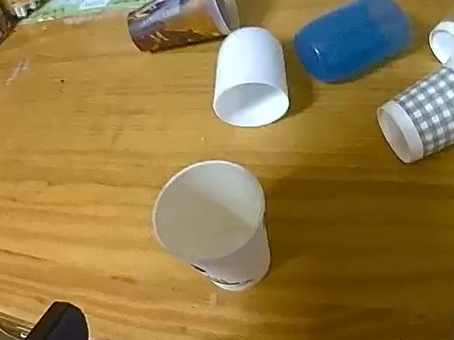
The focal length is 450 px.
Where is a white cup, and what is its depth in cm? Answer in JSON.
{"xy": [208, 212], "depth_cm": 27.8}
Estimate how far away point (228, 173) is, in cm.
28.8
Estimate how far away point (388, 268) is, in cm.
31.9
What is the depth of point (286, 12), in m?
0.508
